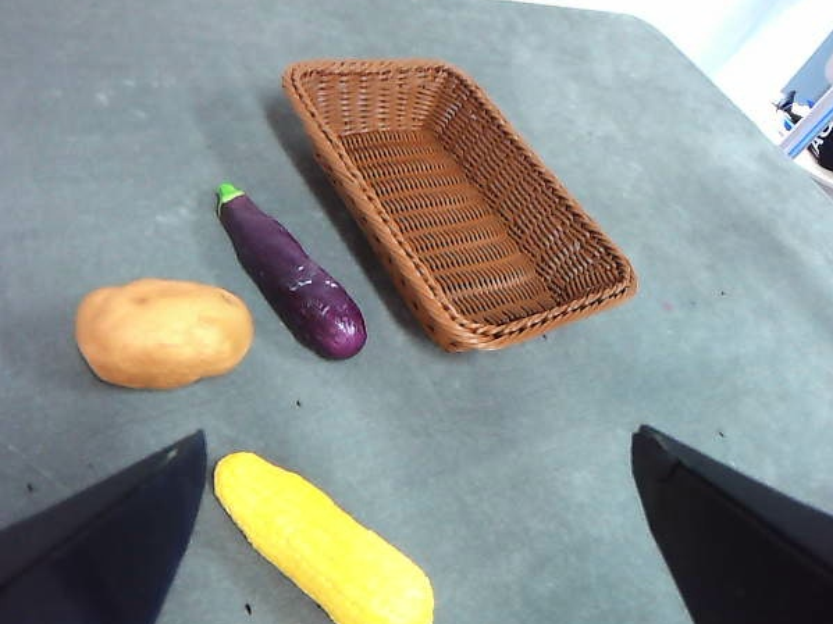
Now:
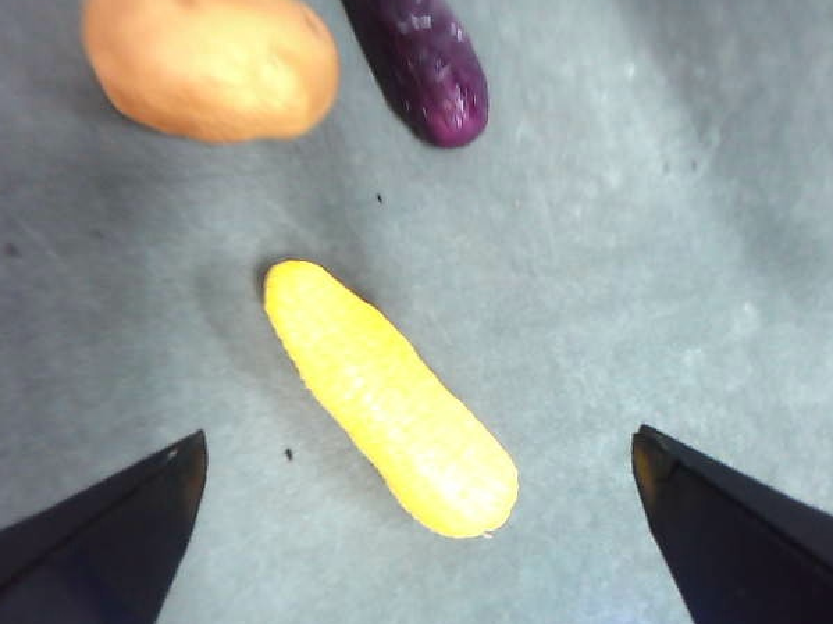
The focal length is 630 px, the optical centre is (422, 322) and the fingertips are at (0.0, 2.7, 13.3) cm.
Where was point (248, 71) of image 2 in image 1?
[185, 334]
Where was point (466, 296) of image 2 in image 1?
[378, 462]
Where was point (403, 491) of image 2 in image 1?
[340, 614]
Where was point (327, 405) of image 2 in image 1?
[270, 557]
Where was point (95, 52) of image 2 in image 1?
[83, 345]
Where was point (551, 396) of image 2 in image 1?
[464, 528]
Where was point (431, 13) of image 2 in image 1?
[311, 277]
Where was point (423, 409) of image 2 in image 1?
[341, 538]
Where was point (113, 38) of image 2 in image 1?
[94, 334]
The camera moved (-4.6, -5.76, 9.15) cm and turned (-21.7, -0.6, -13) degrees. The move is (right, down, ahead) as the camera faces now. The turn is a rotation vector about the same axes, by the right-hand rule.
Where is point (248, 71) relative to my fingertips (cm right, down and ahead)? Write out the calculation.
Same point in image 1: (185, 334)
Lens distortion: small
With the camera's turn undone = (185, 334) rotated by (21.7, 0.6, 13) degrees = (205, 28)
Disparity in x = 205 - 248 = -43 px
Pixels from centre = 205 - 422 = -217 px
Depth = (focal length × move right - pixels from centre × move ahead) / disparity = (630 × (-4.6) - (-217) × 9.15) / (-43) = (-2898 - (-1985.55)) / (-43) = -912.45 / (-43) = 21.2 cm
Right of the camera = (x - centre x) × depth / focal length = (248 - 422) × 21.2 / 630 = -5.9 cm
Down from the camera = (y - centre y) × depth / focal length = (71 - 322) × 21.2 / 630 = -8.4 cm
From the fingertips = (right, down, depth) - fingertips = (-5.9, -8.4, 21.2) - (0.0, 2.7, 13.3) = (-5.9, -11.1, 7.9) cm
Between the fingers? no
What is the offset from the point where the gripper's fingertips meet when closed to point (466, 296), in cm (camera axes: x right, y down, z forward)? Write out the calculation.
Same point in image 1: (378, 462)
Lens distortion: small
With the camera's turn undone = (378, 462) rotated by (21.7, 0.6, 13) degrees = (382, 210)
Disparity in y = 210 - 296 = -86 px
Pixels from centre = 210 - 322 = -112 px
Depth = (focal length × move down - pixels from centre × move ahead) / disparity = (630 × (-5.76) - (-112) × 9.15) / (-86) = (-3628.8 - (-1024.8)) / (-86) = -2604 / (-86) = 30.3 cm
Right of the camera = (x - centre x) × depth / focal length = (466 - 422) × 30.3 / 630 = 2.1 cm
Down from the camera = (y - centre y) × depth / focal length = (296 - 322) × 30.3 / 630 = -1.3 cm
From the fingertips = (right, down, depth) - fingertips = (2.1, -1.3, 30.3) - (0.0, 2.7, 13.3) = (2.1, -4.0, 17.0) cm
Between the fingers? no
